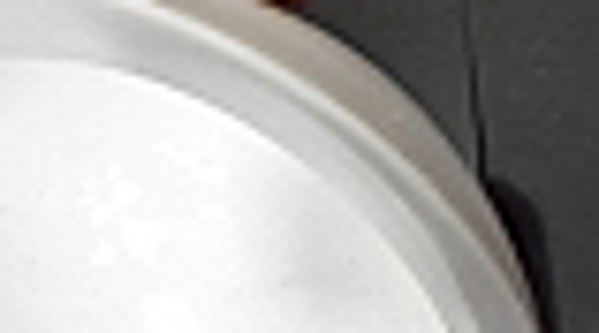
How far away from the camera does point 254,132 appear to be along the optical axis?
14.1 cm

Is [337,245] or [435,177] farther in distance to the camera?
[337,245]

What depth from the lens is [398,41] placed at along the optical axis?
0.55 metres

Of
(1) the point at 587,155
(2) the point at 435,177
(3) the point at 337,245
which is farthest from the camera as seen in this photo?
(1) the point at 587,155

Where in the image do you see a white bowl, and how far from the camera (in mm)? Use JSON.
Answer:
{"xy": [109, 238], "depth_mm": 170}

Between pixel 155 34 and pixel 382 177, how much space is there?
0.150ft

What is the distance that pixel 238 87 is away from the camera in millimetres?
121

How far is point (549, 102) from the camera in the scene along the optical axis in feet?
1.39

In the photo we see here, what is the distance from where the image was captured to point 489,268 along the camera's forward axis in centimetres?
12.0

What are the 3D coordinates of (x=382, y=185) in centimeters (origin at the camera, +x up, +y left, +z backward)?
(-0.3, -1.5, -11.8)

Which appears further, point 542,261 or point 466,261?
point 542,261

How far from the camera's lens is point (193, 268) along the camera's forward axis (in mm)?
166

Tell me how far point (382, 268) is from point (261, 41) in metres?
0.06

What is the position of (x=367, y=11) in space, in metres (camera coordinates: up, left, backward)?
(0.135, -0.059, -0.582)

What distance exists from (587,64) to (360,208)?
1.118 ft

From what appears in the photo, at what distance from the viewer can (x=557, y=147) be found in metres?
0.42

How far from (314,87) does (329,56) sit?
17 millimetres

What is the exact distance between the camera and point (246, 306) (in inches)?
6.42
